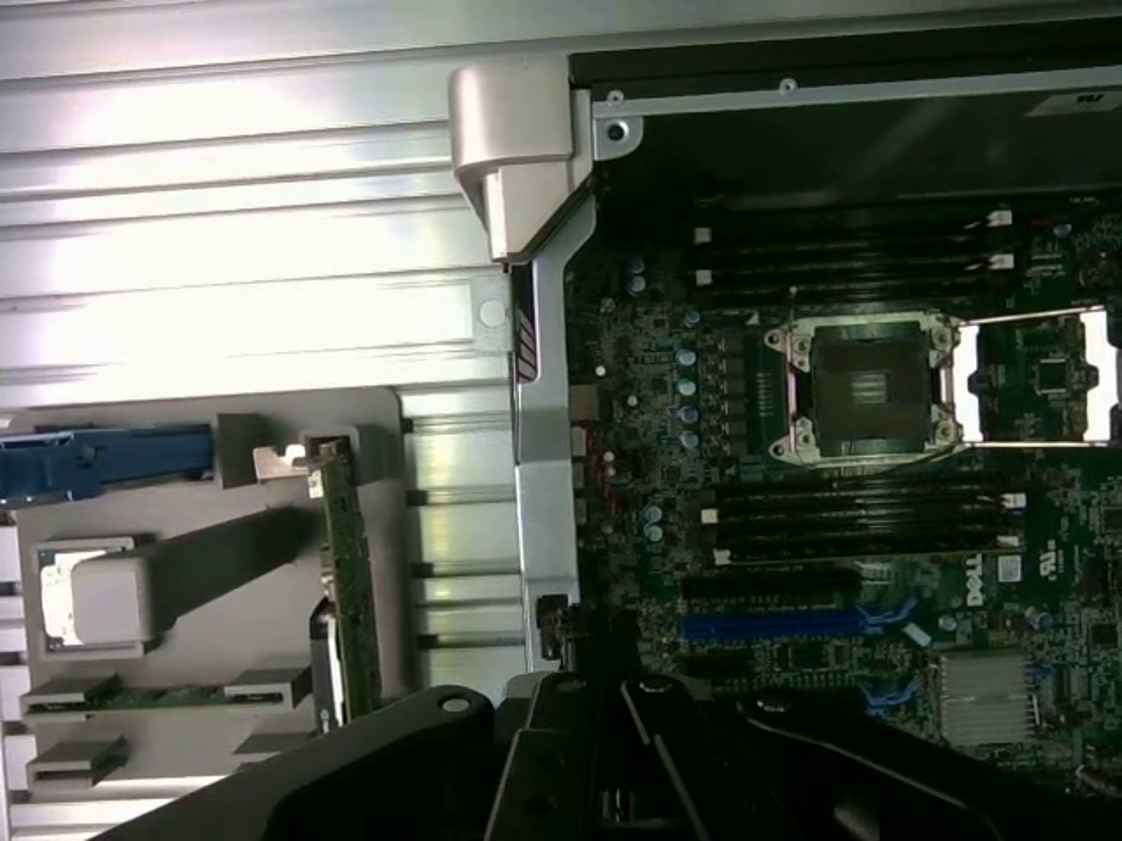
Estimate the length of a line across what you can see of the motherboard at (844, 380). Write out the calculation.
True size: about 24.5 cm
Endpoints: (844, 211), (844, 694)
Size in the image = 694 - 211 = 483 px
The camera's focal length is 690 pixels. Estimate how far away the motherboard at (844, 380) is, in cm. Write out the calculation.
Distance from the camera = focal length * true size / size in the image = 690 * 24.5 / 483 = 35.0 cm
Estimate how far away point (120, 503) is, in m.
0.38
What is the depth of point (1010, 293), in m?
0.34
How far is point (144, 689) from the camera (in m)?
0.38
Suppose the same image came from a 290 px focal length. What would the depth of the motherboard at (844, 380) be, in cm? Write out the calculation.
Distance from the camera = focal length * true size / size in the image = 290 * 24.5 / 483 = 14.7 cm
